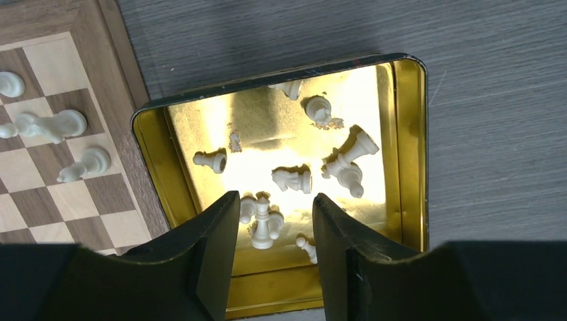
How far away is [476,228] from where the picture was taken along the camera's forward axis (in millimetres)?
250

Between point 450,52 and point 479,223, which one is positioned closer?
point 450,52

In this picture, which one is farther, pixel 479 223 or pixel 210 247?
pixel 479 223

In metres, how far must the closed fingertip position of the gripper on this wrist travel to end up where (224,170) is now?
0.09

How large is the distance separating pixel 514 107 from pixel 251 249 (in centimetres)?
23.6

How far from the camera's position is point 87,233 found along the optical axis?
227 mm

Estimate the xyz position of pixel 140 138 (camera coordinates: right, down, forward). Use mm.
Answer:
(-83, -15, 171)

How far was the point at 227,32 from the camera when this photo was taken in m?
0.20

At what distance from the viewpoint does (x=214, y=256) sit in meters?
0.09

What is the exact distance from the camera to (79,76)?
0.606ft

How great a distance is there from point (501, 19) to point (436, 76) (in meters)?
0.05

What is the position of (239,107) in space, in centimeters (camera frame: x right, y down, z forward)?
(-3.0, -4.2, 21.2)

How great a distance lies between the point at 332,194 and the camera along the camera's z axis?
0.24 m

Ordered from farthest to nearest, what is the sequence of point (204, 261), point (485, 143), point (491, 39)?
1. point (485, 143)
2. point (491, 39)
3. point (204, 261)

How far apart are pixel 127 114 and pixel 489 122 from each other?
263 mm

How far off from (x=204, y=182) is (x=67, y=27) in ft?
0.44

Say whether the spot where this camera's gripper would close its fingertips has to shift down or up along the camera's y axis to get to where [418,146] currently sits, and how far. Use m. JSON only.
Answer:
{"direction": "up", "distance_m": 0.029}

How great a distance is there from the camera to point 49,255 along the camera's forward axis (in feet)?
0.11

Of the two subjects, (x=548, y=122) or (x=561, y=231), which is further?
(x=561, y=231)

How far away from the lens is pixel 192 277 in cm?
7.1

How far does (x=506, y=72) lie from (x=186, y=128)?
236 mm

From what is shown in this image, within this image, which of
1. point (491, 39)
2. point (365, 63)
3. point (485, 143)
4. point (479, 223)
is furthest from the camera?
point (479, 223)

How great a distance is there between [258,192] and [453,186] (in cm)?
16.1

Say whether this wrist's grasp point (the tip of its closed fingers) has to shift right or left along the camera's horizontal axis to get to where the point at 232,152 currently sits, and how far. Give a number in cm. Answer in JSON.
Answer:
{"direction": "left", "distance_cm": 3.4}

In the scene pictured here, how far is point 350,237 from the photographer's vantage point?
0.09 metres

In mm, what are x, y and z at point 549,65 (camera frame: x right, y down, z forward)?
(191, -69, 202)

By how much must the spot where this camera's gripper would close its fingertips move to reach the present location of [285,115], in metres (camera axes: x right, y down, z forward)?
(0.007, -0.054, 0.064)
